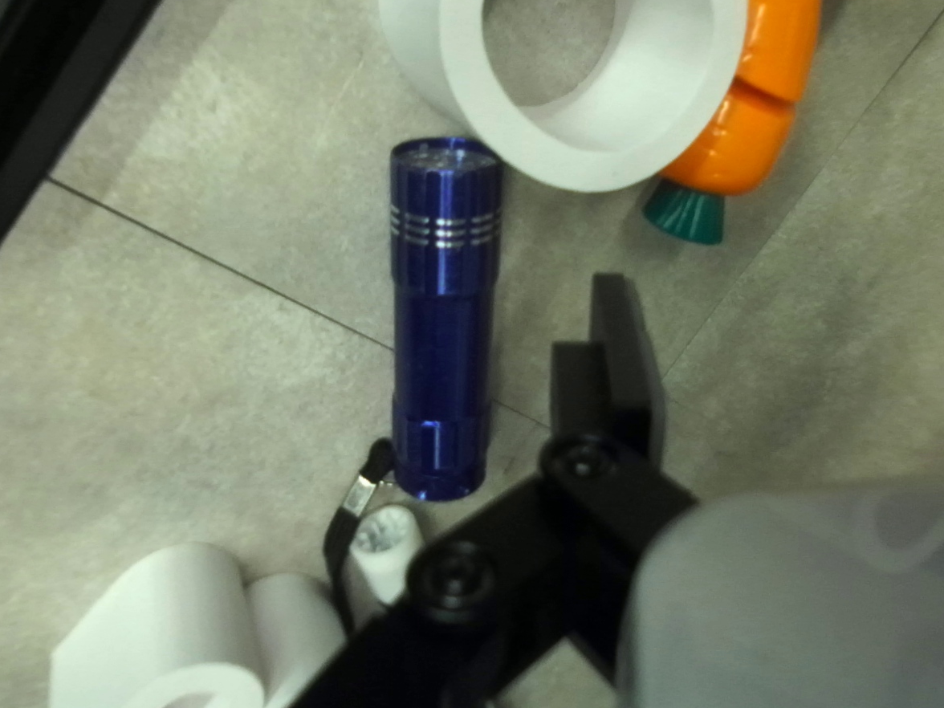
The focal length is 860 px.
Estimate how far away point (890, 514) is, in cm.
7.8
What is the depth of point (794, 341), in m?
0.277
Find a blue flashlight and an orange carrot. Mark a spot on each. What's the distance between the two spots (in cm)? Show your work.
Blue flashlight: at (442, 329), depth ≈ 19.5 cm
Orange carrot: at (783, 10), depth ≈ 18.6 cm
Difference in the image plane ≈ 10.2 cm
Depth difference = 19.5 − 18.6 = 0.9 cm
Total distance = √(difference in the image plane² + depth difference²) = √(10.2² + 0.9²) = 10.2 cm
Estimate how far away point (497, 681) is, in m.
0.100
